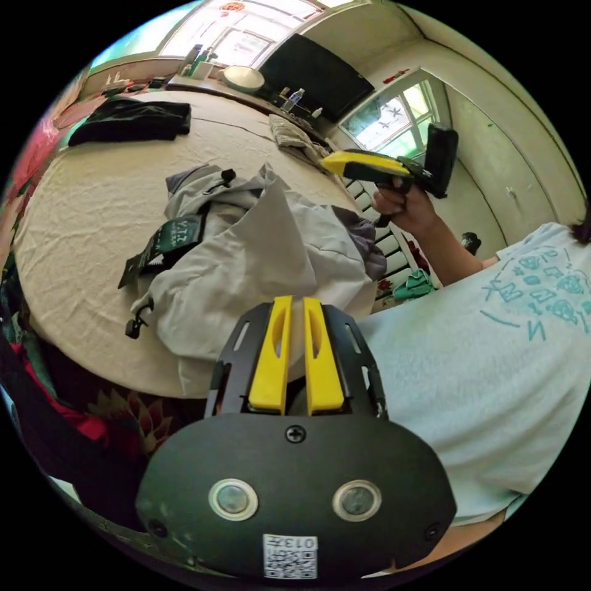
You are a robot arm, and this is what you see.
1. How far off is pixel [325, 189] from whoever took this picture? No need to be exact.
The camera is 66 cm from pixel [325, 189].
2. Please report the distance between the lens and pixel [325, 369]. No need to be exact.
It's 7 cm away.
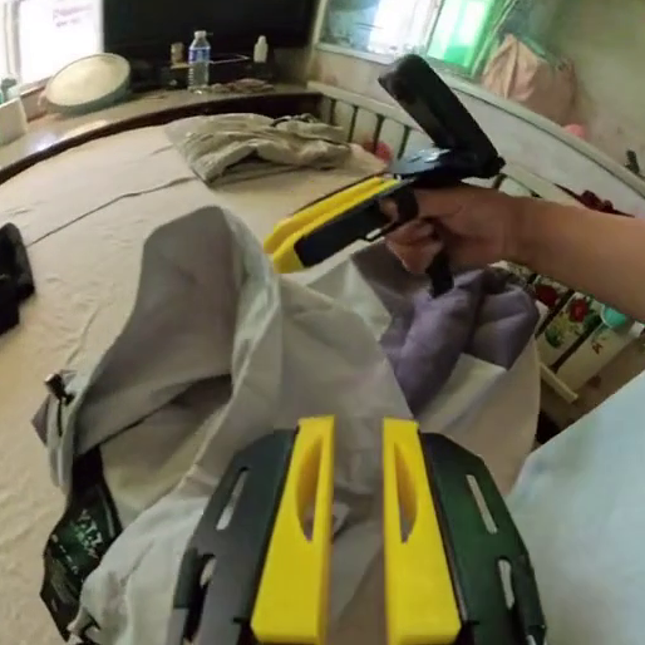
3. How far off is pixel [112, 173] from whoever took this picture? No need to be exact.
The camera is 77 cm from pixel [112, 173].
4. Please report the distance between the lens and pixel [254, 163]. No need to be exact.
It's 78 cm away.
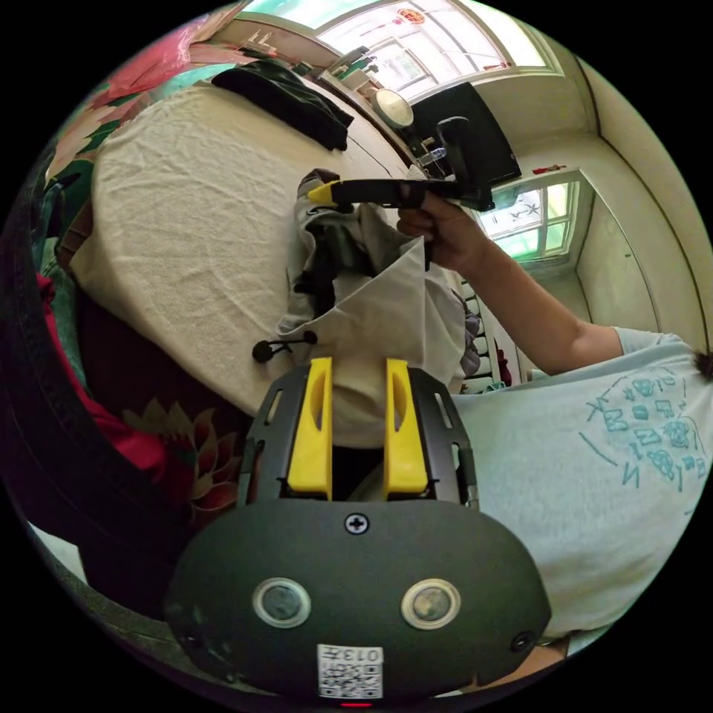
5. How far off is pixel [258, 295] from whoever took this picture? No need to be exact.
The camera is 18 cm from pixel [258, 295].
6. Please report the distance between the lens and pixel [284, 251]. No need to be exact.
It's 21 cm away.
